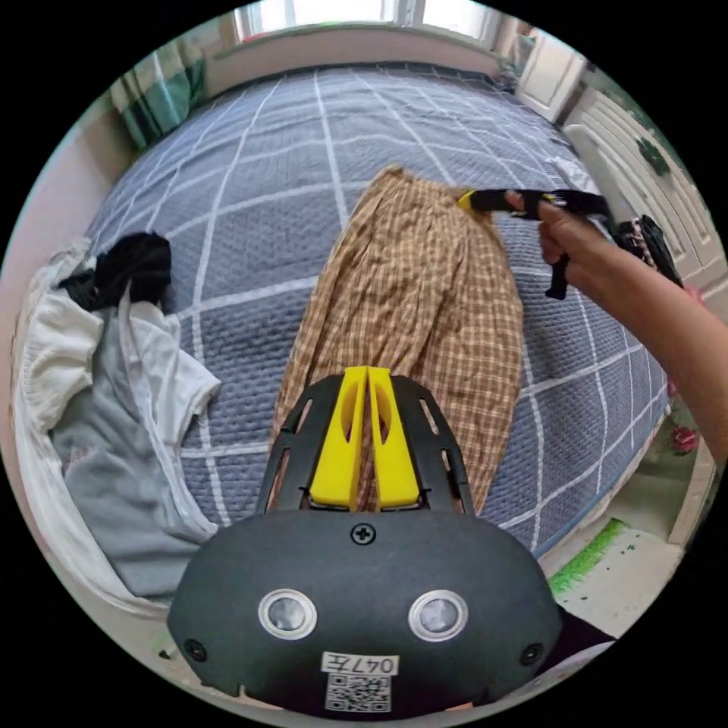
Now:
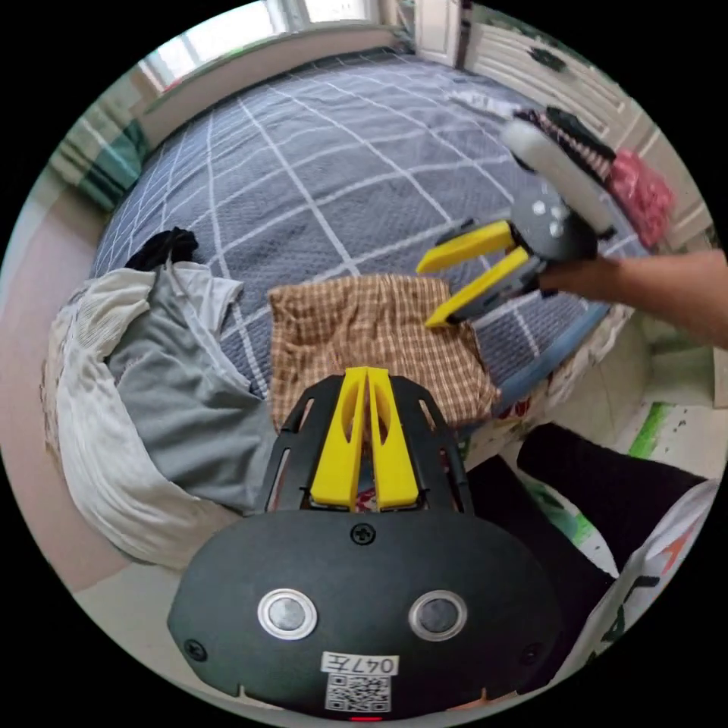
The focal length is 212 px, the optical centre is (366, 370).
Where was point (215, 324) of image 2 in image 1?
[175, 433]
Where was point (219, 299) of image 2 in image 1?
[182, 399]
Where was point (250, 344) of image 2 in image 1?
[219, 483]
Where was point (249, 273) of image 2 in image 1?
[231, 369]
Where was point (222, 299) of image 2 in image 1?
[186, 401]
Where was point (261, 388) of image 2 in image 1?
hidden
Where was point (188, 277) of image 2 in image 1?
[145, 338]
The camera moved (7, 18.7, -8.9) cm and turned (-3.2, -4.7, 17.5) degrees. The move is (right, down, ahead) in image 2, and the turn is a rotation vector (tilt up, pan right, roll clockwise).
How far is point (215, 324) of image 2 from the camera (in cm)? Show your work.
Match in image 1: (175, 433)
Lens distortion: too large to triangulate
Depth by eye ≈ 27.6 cm
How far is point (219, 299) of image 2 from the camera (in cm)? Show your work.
Match in image 1: (182, 399)
Lens distortion: too large to triangulate
Depth by eye ≈ 28.0 cm
